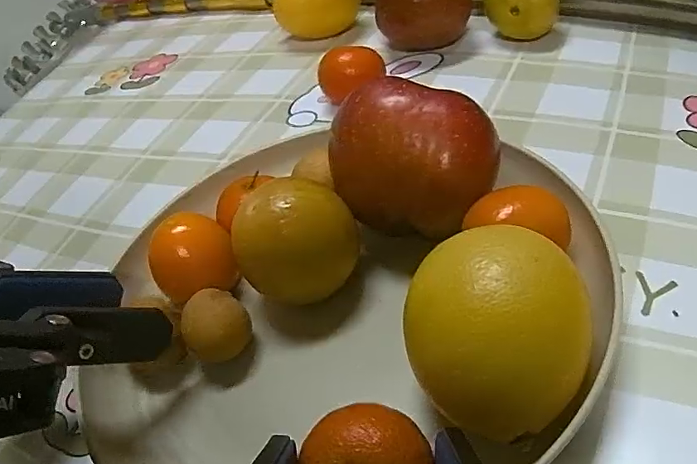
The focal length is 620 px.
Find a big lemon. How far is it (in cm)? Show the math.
Position in the image: (499, 327)
Endpoints: (483, 227), (513, 439)
Apparent size = √((513 - 483)² + (439 - 227)²) = 214 px
Real size ≈ 6.0 cm
Distance from the camera = focal length × real size / apparent size = 620 × 6.0 / 214 = 17.4 cm
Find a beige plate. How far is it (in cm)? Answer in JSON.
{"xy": [310, 361], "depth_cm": 22.2}
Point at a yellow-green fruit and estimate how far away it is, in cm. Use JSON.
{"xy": [521, 2], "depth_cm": 33.4}
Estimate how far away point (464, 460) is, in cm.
11.7
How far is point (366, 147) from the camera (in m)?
0.22
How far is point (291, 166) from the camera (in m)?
0.28
